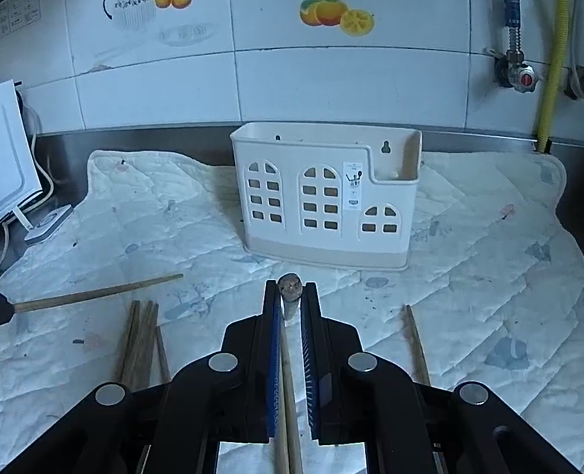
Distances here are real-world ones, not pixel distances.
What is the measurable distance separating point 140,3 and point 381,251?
1.653 feet

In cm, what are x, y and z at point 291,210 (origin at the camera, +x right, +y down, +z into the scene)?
(0.0, -2.7, 38.0)

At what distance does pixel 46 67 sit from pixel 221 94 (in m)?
0.391

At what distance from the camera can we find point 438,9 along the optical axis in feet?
1.223

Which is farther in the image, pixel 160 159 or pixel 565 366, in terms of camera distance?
pixel 160 159

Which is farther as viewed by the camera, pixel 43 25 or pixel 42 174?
pixel 42 174

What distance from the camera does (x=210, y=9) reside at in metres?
0.433

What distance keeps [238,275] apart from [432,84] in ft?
1.151

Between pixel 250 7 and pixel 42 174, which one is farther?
pixel 42 174

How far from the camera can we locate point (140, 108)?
1.787ft

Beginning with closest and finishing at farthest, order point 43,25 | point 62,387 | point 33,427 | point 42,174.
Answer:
point 33,427 → point 62,387 → point 43,25 → point 42,174

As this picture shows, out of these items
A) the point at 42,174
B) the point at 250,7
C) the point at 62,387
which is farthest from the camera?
the point at 42,174

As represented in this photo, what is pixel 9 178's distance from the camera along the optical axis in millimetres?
515

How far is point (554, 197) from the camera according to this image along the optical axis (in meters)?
0.433

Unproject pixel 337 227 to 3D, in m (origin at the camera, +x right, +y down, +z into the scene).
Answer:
(0.047, -0.009, 0.375)

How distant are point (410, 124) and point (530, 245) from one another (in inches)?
9.21

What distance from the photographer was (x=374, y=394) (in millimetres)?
71

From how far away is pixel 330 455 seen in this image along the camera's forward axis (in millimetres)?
220

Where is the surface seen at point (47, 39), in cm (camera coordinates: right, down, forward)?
(-46.9, -36.4, 49.9)

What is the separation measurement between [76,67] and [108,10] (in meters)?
0.131

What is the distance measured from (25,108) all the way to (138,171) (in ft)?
1.153

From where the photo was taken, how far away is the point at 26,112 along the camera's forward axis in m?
0.590

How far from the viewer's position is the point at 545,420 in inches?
8.10
